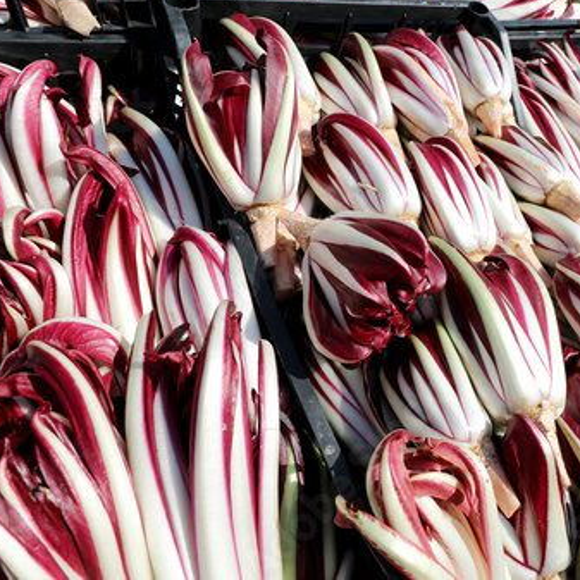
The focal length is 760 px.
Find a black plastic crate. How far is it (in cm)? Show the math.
Location: (320, 18)
Endpoints: (166, 14), (496, 21)
Size in pixels = √((496 - 166)² + (21 - 14)²) = 330 px
True size ≈ 30.1 cm
Depth = focal length × true size / size in pixels = 760 × 30.1 / 330 = 69.3 cm
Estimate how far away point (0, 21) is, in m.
0.633
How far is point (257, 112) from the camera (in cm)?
54.1
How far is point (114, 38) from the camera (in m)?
0.646
